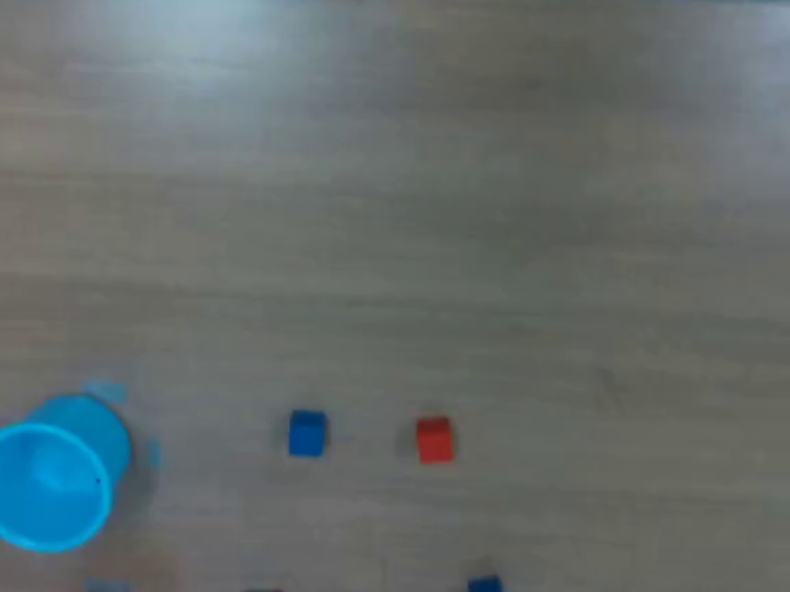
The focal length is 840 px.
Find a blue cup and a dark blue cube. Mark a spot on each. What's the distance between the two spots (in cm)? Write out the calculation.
Blue cup: at (44, 474), depth ≈ 65.3 cm
Dark blue cube: at (306, 441), depth ≈ 61.3 cm
Offset across the image ≈ 20.6 cm
Depth offset = 65.3 − 61.3 = 4.0 cm
Straight-line distance = √(offset across the image² + depth offset²) = √(20.6² + 4.0²) = 21.0 cm
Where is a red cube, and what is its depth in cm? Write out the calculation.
Location: (435, 428)
Edges: (435, 417), (435, 462)
Size in pixels = 462 − 417 = 45 px
Actual size ≈ 3.4 cm
Depth = focal length × actual size / size in pixels = 840 × 3.4 / 45 = 63.5 cm
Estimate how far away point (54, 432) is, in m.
0.568
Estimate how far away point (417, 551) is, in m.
0.671
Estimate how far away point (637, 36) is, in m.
0.545
